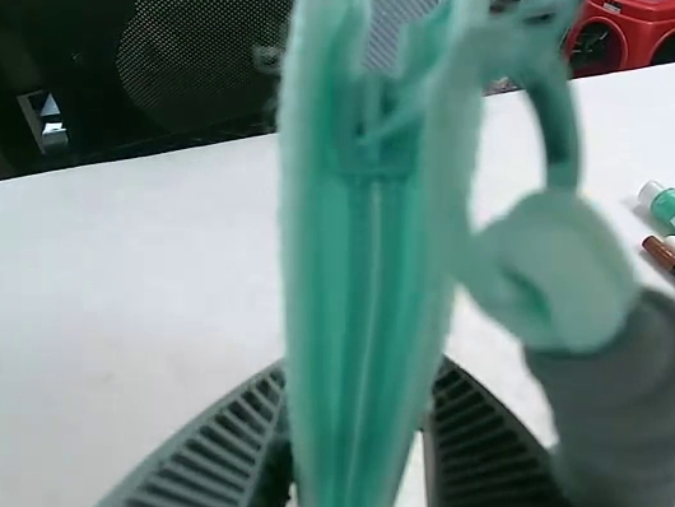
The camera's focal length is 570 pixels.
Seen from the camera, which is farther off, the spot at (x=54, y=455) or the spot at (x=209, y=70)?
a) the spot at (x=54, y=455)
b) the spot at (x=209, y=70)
b
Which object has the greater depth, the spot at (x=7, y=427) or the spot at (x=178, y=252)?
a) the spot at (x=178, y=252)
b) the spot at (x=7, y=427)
a
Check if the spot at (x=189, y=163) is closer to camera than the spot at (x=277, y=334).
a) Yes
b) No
b
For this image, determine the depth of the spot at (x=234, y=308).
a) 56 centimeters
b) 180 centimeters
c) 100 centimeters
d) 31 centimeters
d
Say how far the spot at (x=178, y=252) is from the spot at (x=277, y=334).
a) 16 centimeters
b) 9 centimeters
b
